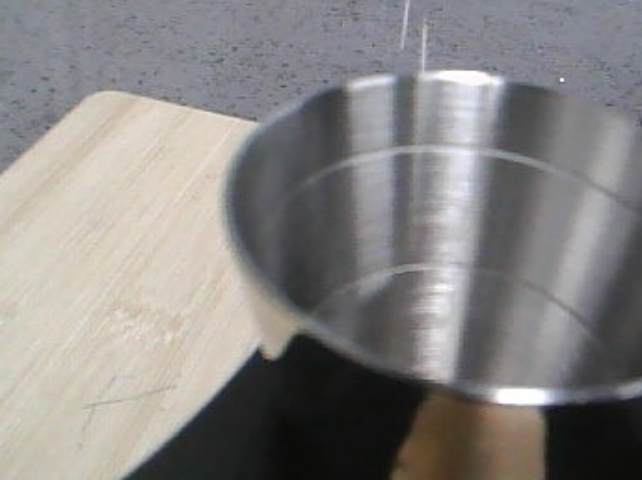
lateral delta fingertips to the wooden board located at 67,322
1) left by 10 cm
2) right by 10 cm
1
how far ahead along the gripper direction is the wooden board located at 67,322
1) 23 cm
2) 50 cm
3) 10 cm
3
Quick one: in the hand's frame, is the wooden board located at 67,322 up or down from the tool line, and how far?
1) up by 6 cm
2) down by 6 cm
2
